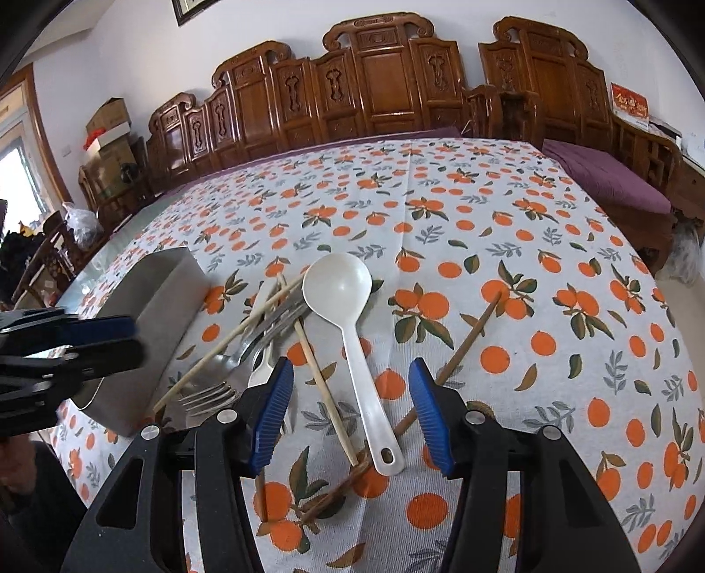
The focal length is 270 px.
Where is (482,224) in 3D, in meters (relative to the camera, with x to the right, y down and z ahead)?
(0.145, -0.081, 0.267)

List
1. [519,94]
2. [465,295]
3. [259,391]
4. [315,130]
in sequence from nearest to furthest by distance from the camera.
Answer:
[259,391]
[465,295]
[519,94]
[315,130]

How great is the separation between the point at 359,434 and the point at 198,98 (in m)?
1.940

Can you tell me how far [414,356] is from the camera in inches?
6.95

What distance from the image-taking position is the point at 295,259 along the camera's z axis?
28.6cm

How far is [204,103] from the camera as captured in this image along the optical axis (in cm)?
116.1

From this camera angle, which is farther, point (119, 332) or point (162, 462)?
point (119, 332)

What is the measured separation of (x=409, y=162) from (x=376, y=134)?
0.839m

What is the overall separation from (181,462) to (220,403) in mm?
115

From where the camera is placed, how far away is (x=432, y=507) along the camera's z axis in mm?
106

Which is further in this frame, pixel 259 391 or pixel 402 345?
pixel 402 345

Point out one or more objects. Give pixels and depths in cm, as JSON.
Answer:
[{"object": "white spoon", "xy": [347, 326], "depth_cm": 19.7}]

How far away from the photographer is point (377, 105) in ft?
3.343

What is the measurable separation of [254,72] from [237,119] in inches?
11.59

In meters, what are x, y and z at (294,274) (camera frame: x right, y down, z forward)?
(-0.056, -0.023, 0.267)

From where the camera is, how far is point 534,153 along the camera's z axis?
0.418 meters

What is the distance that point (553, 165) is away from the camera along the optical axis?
36.5 cm

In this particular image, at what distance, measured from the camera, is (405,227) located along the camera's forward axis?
0.941 ft
